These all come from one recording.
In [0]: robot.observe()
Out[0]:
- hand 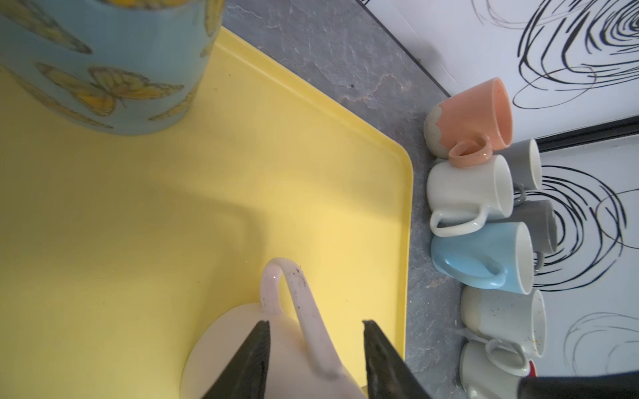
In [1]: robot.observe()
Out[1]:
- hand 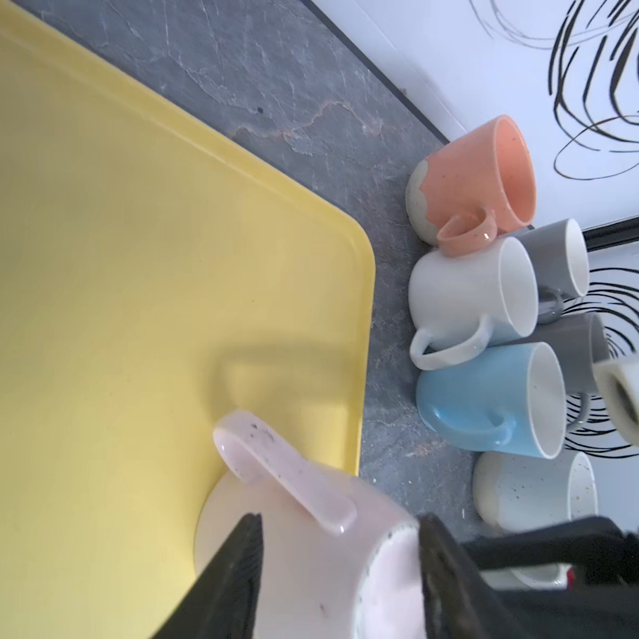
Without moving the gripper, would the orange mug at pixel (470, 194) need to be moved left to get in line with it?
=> yes
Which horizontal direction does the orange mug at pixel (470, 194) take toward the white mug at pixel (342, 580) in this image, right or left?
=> left
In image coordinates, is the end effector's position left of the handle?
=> no
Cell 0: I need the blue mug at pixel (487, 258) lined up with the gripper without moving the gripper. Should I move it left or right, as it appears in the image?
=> left
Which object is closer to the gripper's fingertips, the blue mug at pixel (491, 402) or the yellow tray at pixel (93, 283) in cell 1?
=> the yellow tray
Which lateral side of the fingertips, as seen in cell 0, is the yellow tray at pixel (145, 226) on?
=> left
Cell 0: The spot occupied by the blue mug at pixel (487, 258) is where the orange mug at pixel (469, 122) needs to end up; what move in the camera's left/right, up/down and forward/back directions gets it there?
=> right: 0.3 centimeters, down: 16.5 centimeters, back: 2.8 centimeters
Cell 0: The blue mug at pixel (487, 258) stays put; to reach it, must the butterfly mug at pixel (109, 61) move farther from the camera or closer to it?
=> farther
